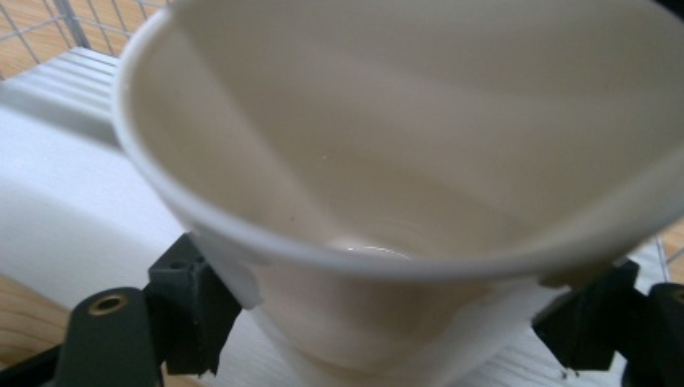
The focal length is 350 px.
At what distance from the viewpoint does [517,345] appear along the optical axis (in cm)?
13.0

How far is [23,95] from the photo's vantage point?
0.721 feet

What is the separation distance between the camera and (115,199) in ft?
0.553

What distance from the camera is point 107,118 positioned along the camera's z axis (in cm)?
20.8

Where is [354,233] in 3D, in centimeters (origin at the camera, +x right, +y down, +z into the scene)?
(0.5, 1.6, 14.2)

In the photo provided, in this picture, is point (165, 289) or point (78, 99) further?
point (78, 99)

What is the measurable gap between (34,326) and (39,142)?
10.5 centimetres

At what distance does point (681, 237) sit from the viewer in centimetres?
18.5

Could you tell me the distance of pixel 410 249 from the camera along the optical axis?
0.139m

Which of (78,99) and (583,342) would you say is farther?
(78,99)

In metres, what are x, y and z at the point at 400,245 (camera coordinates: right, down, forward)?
(0.024, 0.021, 0.140)

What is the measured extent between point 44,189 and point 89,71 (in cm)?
11.1

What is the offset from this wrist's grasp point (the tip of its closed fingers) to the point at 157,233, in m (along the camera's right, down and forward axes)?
(-0.091, 0.011, 0.044)

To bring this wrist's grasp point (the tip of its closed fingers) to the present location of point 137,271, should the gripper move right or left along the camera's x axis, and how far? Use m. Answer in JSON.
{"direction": "left", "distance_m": 0.093}

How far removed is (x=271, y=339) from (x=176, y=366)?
6.0 centimetres

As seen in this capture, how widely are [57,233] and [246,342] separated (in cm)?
10.3

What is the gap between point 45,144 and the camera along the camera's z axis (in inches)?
7.56

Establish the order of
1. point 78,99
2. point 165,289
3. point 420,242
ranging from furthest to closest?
point 78,99 > point 420,242 > point 165,289

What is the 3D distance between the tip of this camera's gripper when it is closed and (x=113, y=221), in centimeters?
12.3

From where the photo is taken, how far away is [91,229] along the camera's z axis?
0.514 feet

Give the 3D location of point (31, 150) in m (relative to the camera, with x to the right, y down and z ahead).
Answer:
(-0.167, -0.023, 0.188)

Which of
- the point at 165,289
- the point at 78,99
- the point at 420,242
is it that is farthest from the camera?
the point at 78,99

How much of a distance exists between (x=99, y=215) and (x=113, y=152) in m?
0.044

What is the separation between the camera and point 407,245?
0.139m

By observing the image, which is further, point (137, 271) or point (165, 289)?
point (137, 271)

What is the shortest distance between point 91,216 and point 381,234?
134mm

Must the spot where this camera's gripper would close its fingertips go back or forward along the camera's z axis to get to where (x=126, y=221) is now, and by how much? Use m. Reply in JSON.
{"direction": "forward", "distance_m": 0.048}
